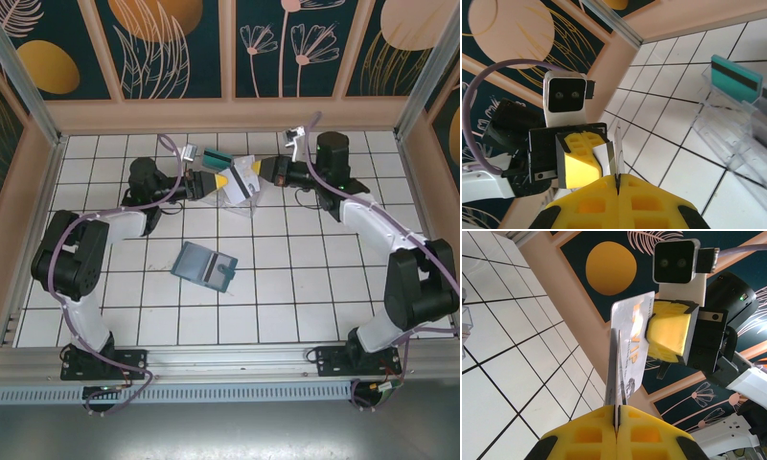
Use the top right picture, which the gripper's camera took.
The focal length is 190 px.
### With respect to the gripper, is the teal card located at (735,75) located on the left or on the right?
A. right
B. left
A

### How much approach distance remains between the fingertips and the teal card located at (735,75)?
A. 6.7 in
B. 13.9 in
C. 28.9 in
A

